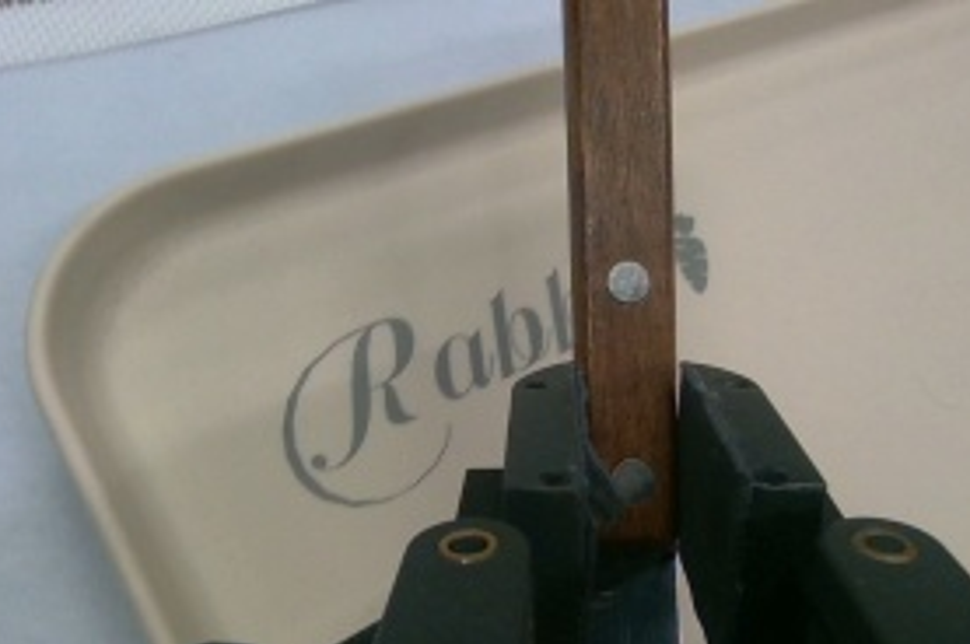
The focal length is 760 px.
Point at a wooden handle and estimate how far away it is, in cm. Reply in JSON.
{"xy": [618, 85], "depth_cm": 9.8}
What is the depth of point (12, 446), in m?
0.122
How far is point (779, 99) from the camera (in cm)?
19.7
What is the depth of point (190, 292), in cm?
13.6
